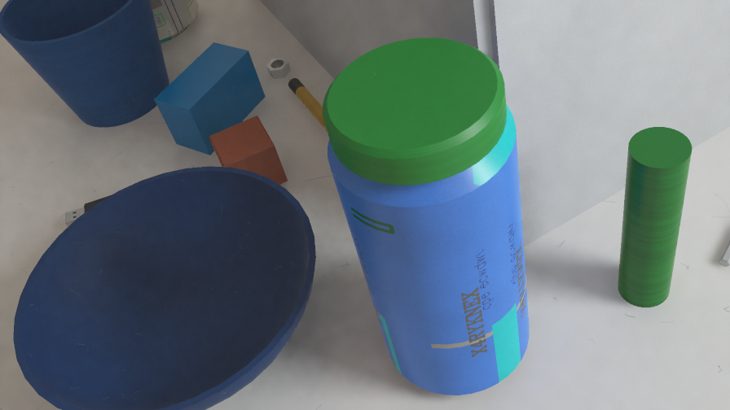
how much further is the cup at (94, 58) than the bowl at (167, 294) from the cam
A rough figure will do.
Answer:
6cm
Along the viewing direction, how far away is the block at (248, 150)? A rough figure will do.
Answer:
41cm
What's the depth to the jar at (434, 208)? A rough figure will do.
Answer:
24cm
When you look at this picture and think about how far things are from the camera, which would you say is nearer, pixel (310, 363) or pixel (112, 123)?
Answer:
Pixel (310, 363)
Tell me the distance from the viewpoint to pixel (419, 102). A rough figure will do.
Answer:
24cm
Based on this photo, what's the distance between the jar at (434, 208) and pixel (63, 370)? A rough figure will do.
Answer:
20cm
